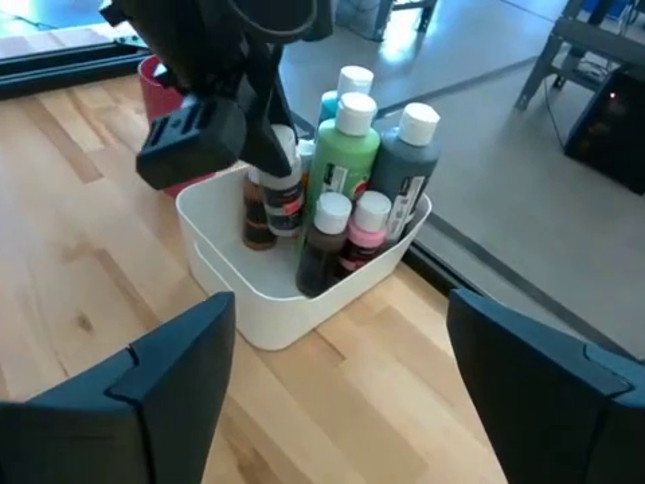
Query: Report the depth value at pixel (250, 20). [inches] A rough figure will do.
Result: 9 in
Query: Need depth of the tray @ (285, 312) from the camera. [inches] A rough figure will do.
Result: 12 in
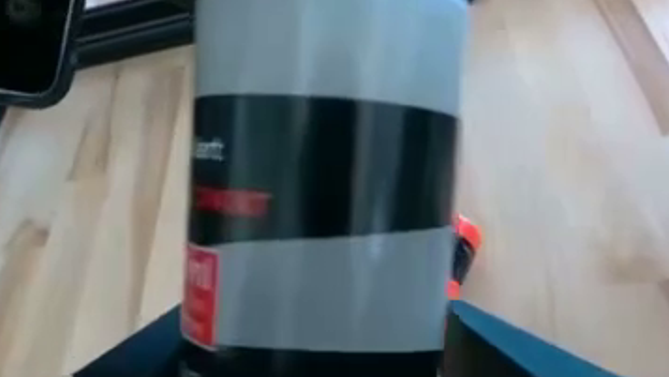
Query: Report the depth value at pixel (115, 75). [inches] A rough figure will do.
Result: 22 in
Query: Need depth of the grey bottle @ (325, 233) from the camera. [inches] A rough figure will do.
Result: 3 in
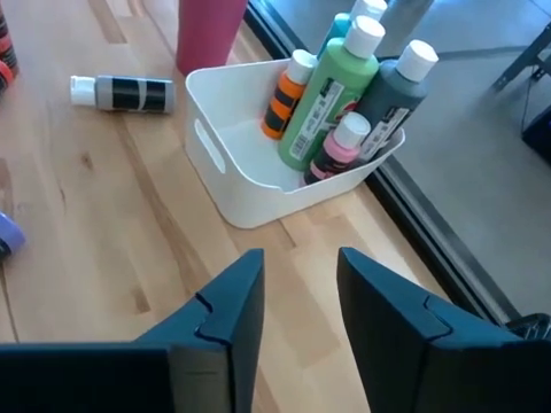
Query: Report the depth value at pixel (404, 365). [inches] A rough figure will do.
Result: 3 in
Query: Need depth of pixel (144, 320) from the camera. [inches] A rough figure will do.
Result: 11 in
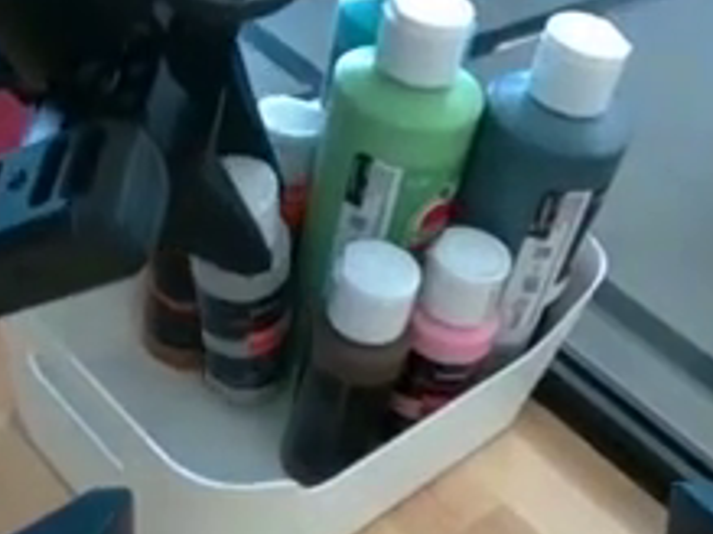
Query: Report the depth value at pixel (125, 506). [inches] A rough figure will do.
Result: 4 in
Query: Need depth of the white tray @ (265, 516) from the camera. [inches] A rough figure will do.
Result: 12 in
